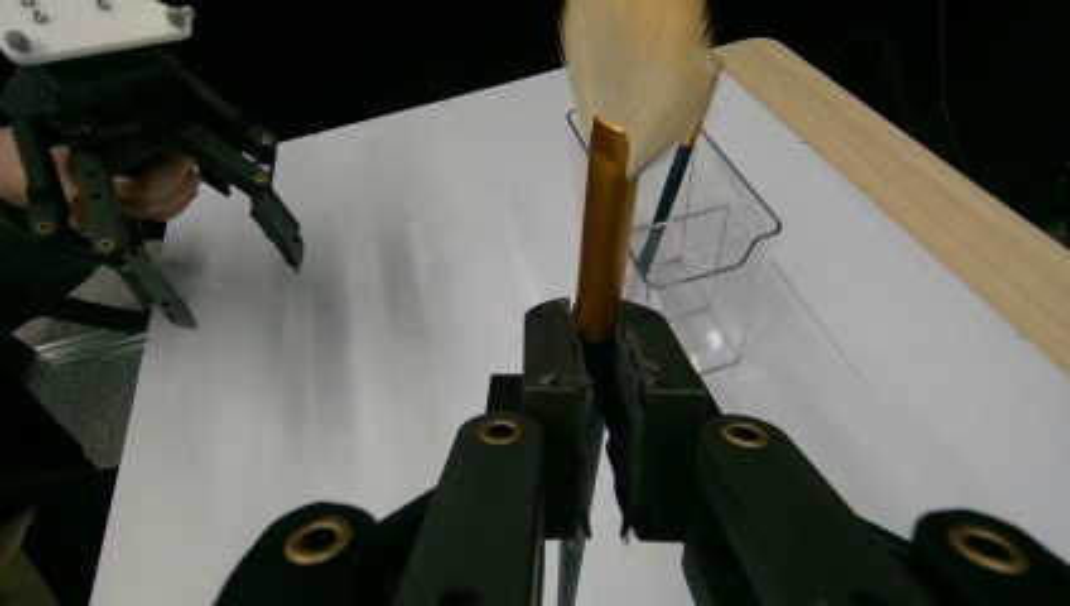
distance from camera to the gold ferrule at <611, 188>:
8.3 cm
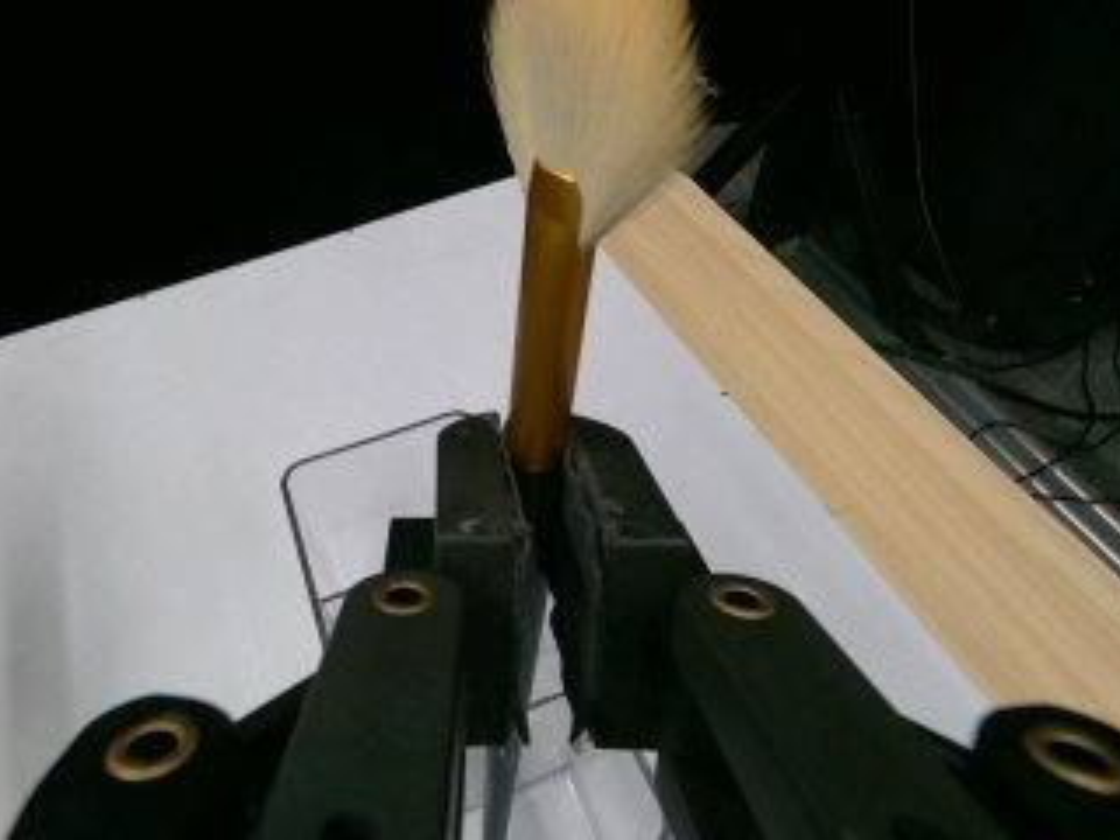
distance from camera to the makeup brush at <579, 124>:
8.1 cm
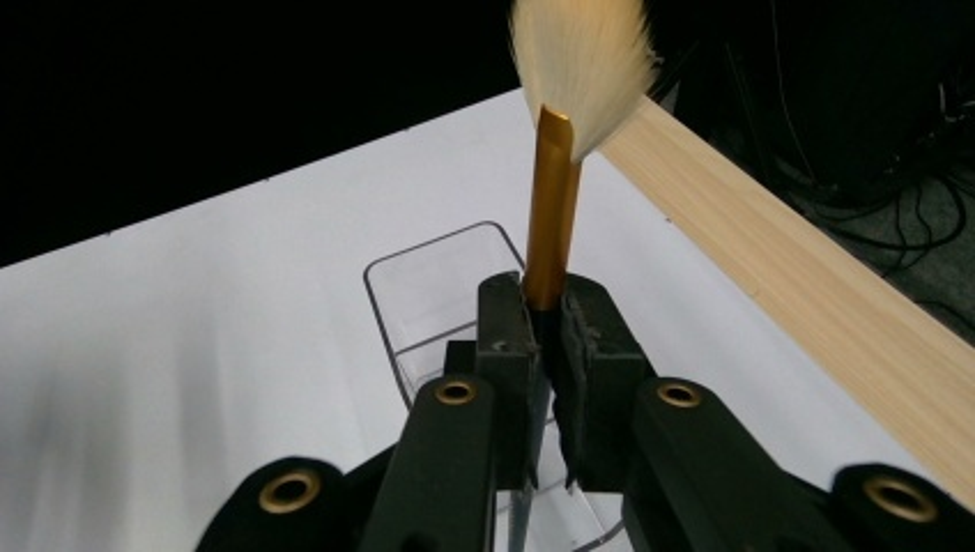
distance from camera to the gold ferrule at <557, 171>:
8.4 cm
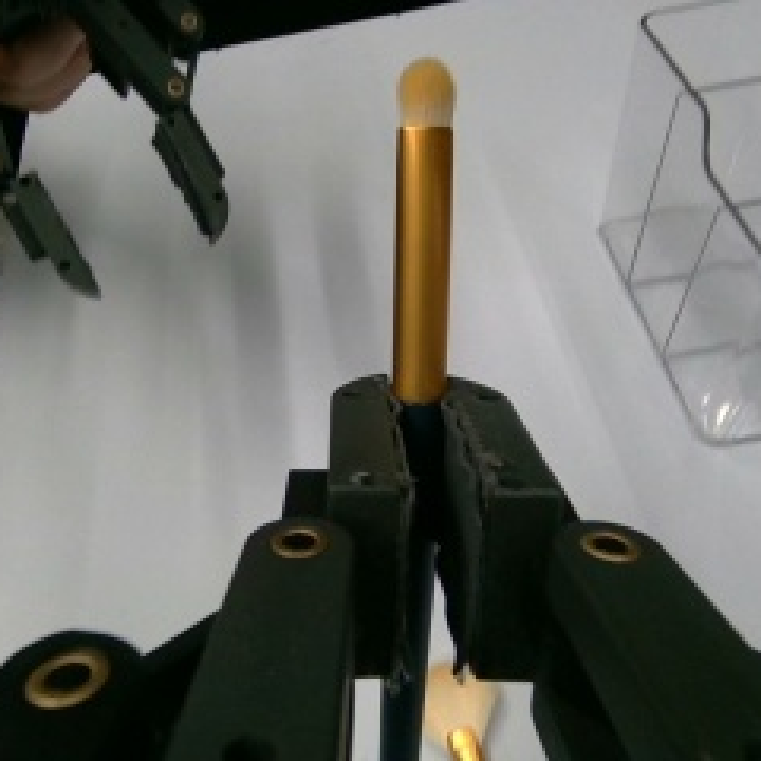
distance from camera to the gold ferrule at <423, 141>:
8.1 cm
